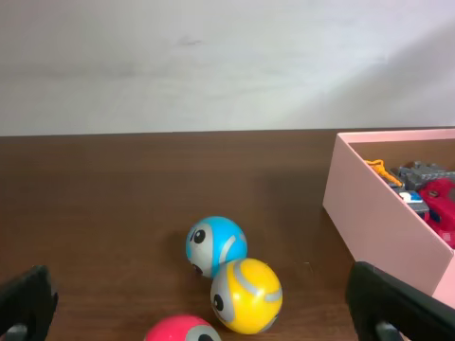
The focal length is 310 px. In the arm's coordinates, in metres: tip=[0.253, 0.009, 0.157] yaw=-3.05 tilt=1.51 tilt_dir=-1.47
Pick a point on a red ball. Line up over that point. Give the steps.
Red ball: pixel (180, 327)
Going straight down, the gripper lands: below the image
Error right in the image ≈ -0.019 m
Error up in the image ≈ 0.059 m
Image right, in the arm's axes = (cos(yaw), sin(yaw)) = (cos(-3.05), sin(-3.05)) = (-0.996, -0.091)
Image up, in the arm's axes = (-sin(yaw), cos(yaw)) = (0.091, -0.996)
Move = error right × image right + error up × image up = -0.019 × (-0.996, -0.091) + 0.059 × (0.091, -0.996) = (0.024, -0.057) m
New position = tip + move = (0.253, 0.009) + (0.024, -0.057) = (0.277, -0.048) m
Distance to move = √(0.024² + (-0.057)²) = 0.062 m
Lined up to begin with (within 0.02 m)? 0.062 ≥ 0.02, so no
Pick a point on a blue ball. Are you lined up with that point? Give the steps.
Blue ball: pixel (216, 242)
Going straight down, the gripper lands: below the image
Error right in the image ≈ 0.007 m
Error up in the image ≈ 0.143 m
Image right, in the arm's axes = (cos(yaw), sin(yaw)) = (cos(-3.05), sin(-3.05)) = (-0.996, -0.091)
Image up, in the arm's axes = (-sin(yaw), cos(yaw)) = (0.091, -0.996)
Move = error right × image right + error up × image up = 0.007 × (-0.996, -0.091) + 0.143 × (0.091, -0.996) = (0.006, -0.143) m
New position = tip + move = (0.253, 0.009) + (0.006, -0.143) = (0.259, -0.134) m
Distance to move = √(0.006² + (-0.143)²) = 0.143 m
Lined up (within 0.02 m)? 0.143 ≥ 0.02, so no
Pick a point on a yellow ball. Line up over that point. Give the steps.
Yellow ball: pixel (245, 287)
Going straight down, the gripper lands: below the image
Error right in the image ≈ 0.029 m
Error up in the image ≈ 0.092 m
Image right, in the arm's axes = (cos(yaw), sin(yaw)) = (cos(-3.05), sin(-3.05)) = (-0.996, -0.091)
Image up, in the arm's axes = (-sin(yaw), cos(yaw)) = (0.091, -0.996)
Move = error right × image right + error up × image up = 0.029 × (-0.996, -0.091) + 0.092 × (0.091, -0.996) = (-0.021, -0.094) m
New position = tip + move = (0.253, 0.009) + (-0.021, -0.094) = (0.232, -0.085) m
Distance to move = √((-0.021)² + (-0.094)²) = 0.096 m
Lined up to begin with (within 0.02 m)? 0.096 ≥ 0.02, so no
